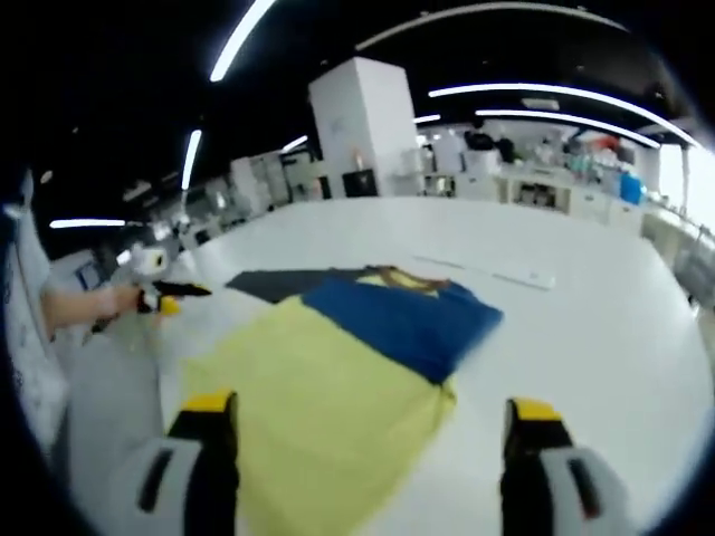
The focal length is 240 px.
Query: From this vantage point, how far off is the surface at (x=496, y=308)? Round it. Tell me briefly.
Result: Measured from the camera, the surface at (x=496, y=308) is 30 centimetres away.
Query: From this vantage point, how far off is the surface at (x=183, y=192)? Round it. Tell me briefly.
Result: Measured from the camera, the surface at (x=183, y=192) is 382 centimetres away.
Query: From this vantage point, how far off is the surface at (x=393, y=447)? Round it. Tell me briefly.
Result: Measured from the camera, the surface at (x=393, y=447) is 18 centimetres away.
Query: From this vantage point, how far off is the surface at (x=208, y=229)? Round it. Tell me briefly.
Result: Measured from the camera, the surface at (x=208, y=229) is 418 centimetres away.
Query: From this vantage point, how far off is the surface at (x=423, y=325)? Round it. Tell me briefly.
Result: Measured from the camera, the surface at (x=423, y=325) is 31 centimetres away.
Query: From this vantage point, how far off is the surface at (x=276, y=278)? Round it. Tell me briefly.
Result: Measured from the camera, the surface at (x=276, y=278) is 55 centimetres away.
